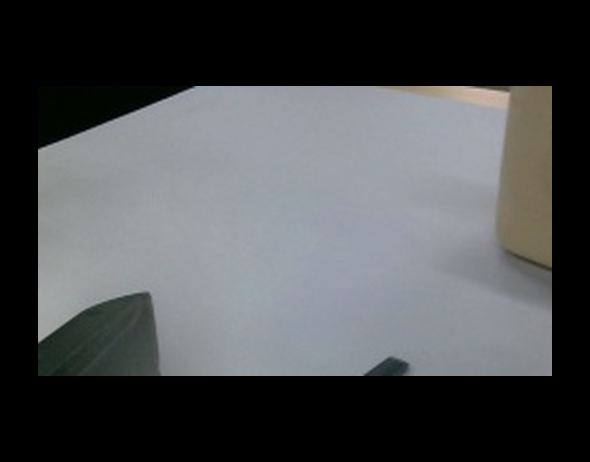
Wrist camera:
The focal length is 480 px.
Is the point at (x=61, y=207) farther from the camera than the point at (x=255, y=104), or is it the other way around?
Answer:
My answer is the point at (x=255, y=104).
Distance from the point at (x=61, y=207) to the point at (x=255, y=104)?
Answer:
Straight line: 23.2 centimeters.
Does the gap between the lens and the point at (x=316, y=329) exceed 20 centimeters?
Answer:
yes
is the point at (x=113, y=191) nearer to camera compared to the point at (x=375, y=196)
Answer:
no
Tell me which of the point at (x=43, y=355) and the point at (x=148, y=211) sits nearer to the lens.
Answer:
The point at (x=43, y=355), I think.
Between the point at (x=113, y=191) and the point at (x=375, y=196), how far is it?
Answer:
Looks like 21.8 centimeters.
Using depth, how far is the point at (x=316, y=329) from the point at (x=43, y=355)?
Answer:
The distance is about 18.0 centimeters.
